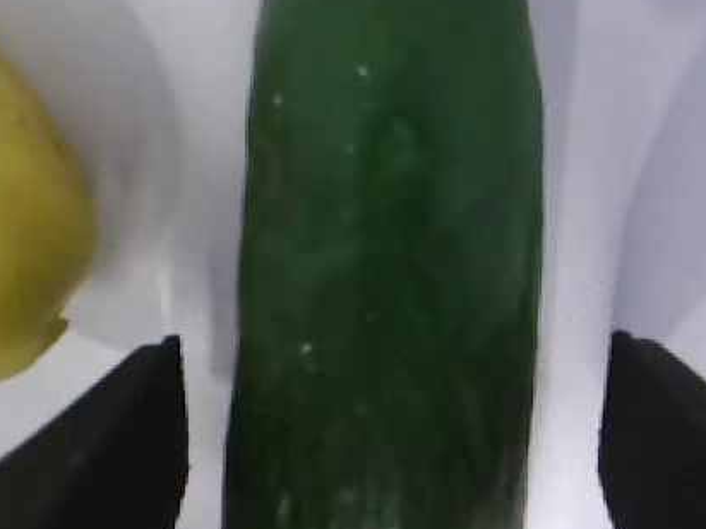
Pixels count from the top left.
What distance is the spot at pixel (240, 410) from the camera at, in millimeters? No need to be exact.
Answer: I'd estimate 112 mm.
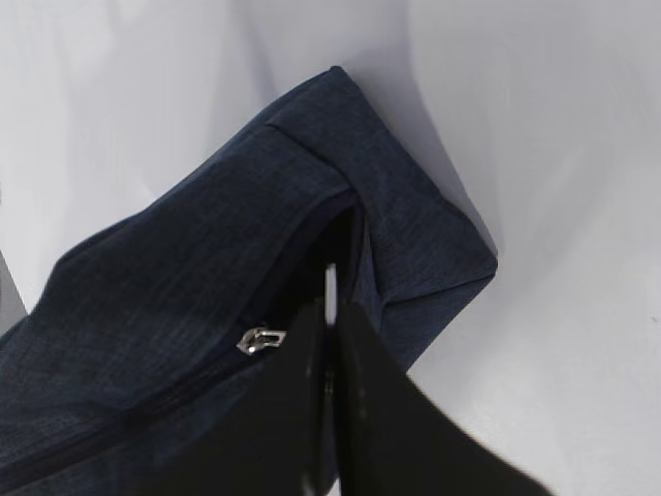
What distance is the spot at pixel (414, 85) from the camera at, in millimeters? No need to be exact.
Answer: I'd estimate 247 mm.
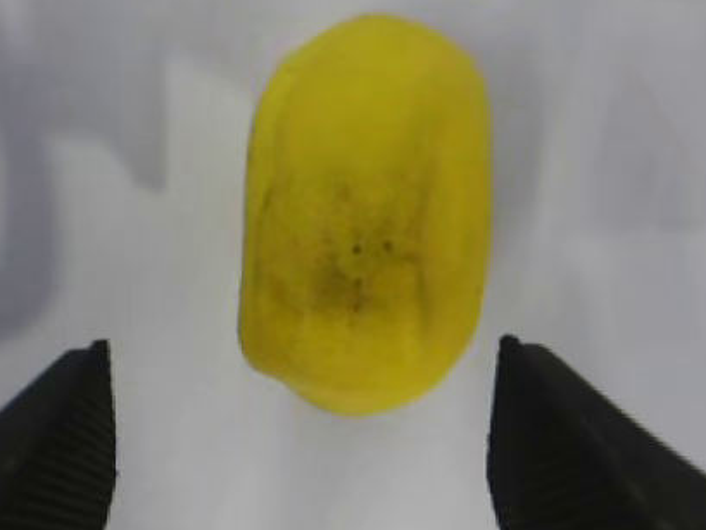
What distance is the spot at pixel (587, 397) from the camera at, in millimeters? No need to be exact.
Answer: I'd estimate 103 mm.
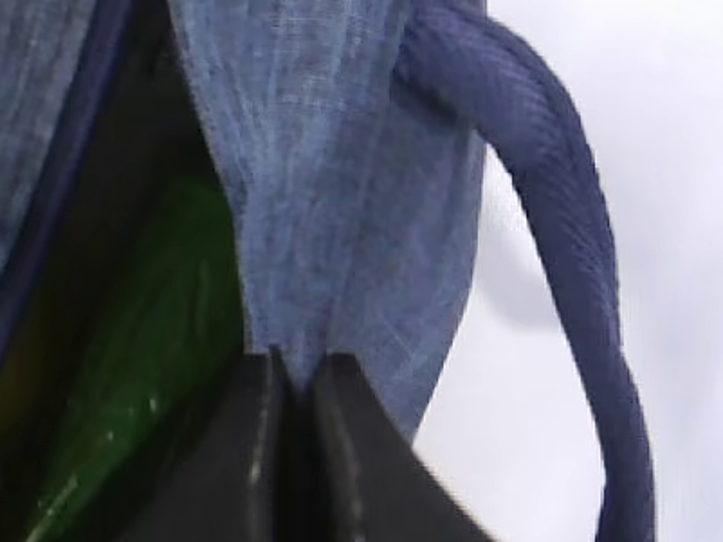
What distance is the spot at pixel (321, 483) from the camera at, in millimeters? No need to be exact.
Answer: I'd estimate 95 mm.
